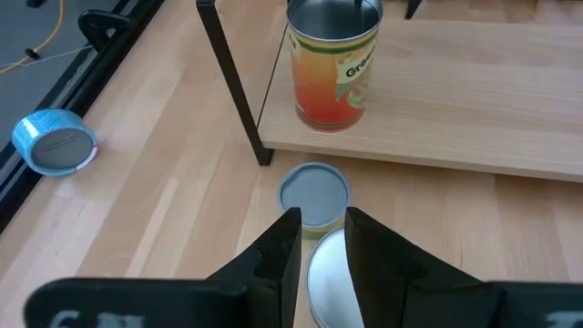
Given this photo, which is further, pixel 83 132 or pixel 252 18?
pixel 252 18

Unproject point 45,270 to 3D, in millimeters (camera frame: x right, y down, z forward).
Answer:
(-231, 96, 271)

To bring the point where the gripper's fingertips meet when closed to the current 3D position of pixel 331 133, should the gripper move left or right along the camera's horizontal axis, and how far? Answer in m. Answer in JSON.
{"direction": "right", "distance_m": 0.024}

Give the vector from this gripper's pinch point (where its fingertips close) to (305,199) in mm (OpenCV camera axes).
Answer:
(0, 11, 158)

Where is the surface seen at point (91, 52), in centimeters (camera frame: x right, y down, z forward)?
(-28.9, -16.4, 41.6)

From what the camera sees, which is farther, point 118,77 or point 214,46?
point 118,77

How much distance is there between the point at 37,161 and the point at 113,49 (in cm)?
19.7

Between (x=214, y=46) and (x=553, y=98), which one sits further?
(x=553, y=98)

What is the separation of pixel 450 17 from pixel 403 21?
123 mm

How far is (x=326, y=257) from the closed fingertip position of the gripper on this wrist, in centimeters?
6.8

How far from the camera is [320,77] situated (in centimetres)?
22.6

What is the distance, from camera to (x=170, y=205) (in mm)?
297

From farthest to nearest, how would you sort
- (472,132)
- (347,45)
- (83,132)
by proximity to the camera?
(83,132) → (472,132) → (347,45)

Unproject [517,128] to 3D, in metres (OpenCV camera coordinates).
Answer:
(0.205, -0.036, 0.268)

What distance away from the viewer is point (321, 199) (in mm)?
265

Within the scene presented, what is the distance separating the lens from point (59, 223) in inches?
11.59

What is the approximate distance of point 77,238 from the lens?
0.936 feet

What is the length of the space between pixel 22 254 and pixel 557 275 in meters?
0.481

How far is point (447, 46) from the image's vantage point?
32.3cm

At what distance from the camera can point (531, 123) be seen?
269 mm

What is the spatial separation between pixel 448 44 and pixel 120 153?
39.0 centimetres

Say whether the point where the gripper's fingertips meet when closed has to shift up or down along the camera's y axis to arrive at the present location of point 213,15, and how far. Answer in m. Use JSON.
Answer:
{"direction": "up", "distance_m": 0.105}

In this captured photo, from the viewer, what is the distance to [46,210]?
0.992 feet

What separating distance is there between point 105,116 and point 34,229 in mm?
147

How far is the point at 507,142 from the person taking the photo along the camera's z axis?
26.1 centimetres

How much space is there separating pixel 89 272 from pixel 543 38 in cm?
52.2

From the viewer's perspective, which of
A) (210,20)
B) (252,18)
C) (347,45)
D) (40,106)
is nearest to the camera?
(210,20)
